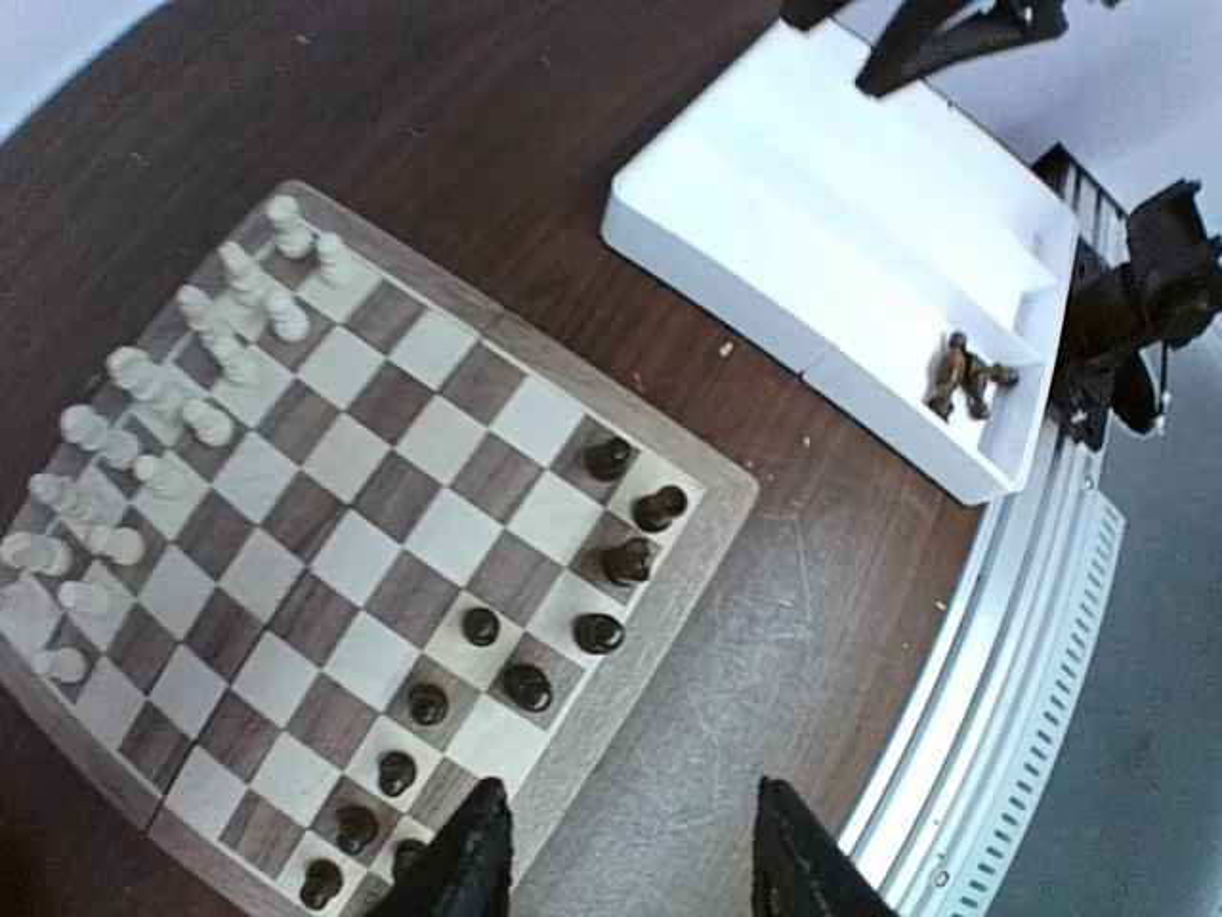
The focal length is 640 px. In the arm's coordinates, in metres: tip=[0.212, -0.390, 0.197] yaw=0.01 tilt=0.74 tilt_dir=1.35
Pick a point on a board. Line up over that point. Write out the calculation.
Board: at (401, 486)
Spot straight below the gripper: (553, 721)
Gap right in the picture ≈ -0.066 m
Gap up in the picture ≈ 0.093 m
Picture right, in the arm's axes = (cos(yaw), sin(yaw)) = (cos(0.01), sin(0.01)) = (1.000, 0.010)
Picture up, in the arm's axes = (-sin(yaw), cos(yaw)) = (-0.010, 1.000)
Move = gap right × picture right + gap up × picture up = -0.066 × (1.000, 0.010) + 0.093 × (-0.010, 1.000) = (-0.067, 0.092) m
New position = tip + move = (0.212, -0.390) + (-0.067, 0.092) = (0.145, -0.298) m
Length of the move = √((-0.067)² + 0.092²) = 0.114 m
Lined up before moving (within 0.02 m)? 0.114 ≥ 0.02, so no
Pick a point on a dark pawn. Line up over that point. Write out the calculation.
Dark pawn: at (596, 631)
Spot straight below the gripper: (553, 721)
Gap right in the picture ≈ 0.015 m
Gap up in the picture ≈ 0.037 m
Picture right, in the arm's axes = (cos(yaw), sin(yaw)) = (cos(0.01), sin(0.01)) = (1.000, 0.010)
Picture up, in the arm's axes = (-sin(yaw), cos(yaw)) = (-0.010, 1.000)
Move = gap right × picture right + gap up × picture up = 0.015 × (1.000, 0.010) + 0.037 × (-0.010, 1.000) = (0.015, 0.037) m
New position = tip + move = (0.212, -0.390) + (0.015, 0.037) = (0.227, -0.353) m
Length of the move = √(0.015² + 0.037²) = 0.040 m
Lined up before moving (within 0.02 m)? 0.040 ≥ 0.02, so no
